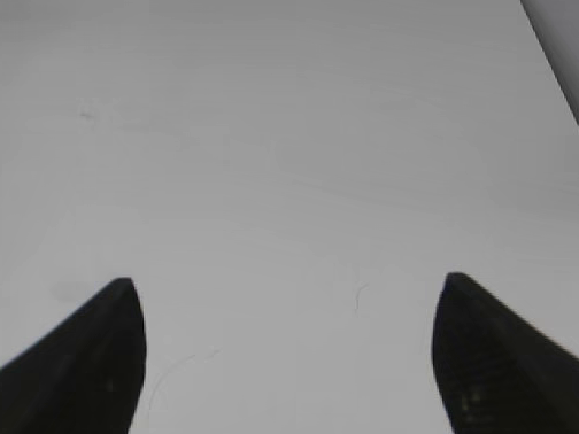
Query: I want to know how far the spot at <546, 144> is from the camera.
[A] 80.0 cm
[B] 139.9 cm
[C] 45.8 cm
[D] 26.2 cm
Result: C
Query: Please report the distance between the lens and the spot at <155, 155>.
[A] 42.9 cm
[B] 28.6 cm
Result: A
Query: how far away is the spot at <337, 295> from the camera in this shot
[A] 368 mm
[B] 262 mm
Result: A
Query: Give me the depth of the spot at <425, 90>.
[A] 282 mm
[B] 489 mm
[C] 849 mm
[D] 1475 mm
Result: B
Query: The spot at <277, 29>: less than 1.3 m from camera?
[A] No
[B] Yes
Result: B
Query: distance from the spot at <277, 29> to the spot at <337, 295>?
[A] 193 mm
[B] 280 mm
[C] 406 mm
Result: B
